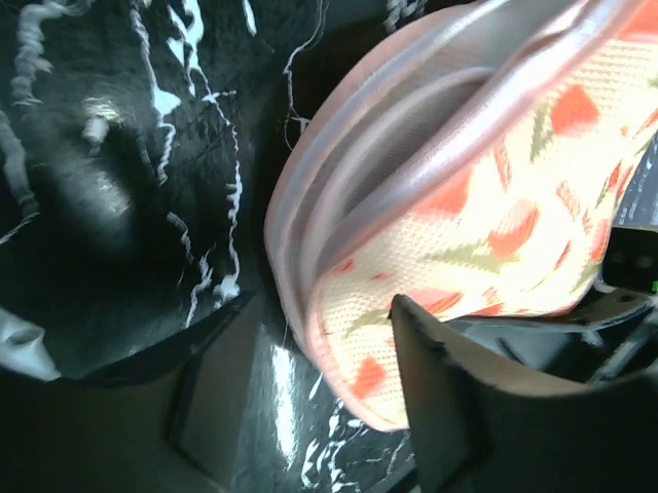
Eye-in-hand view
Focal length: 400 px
what is distance of point x=426, y=403 to the camera
Measure in centimeters. Digits only.
Answer: 10.1
Measure the straight-line distance from point x=452, y=355 to point x=426, y=403. Measure in centimeters. Digits only.
Answer: 1.8
How far off is point x=15, y=105 from whoever took this picture? Measure in centimeters. Digits only.
Answer: 10.0
Point x=35, y=324 and point x=286, y=389: which is further from the camera?
Answer: point x=286, y=389
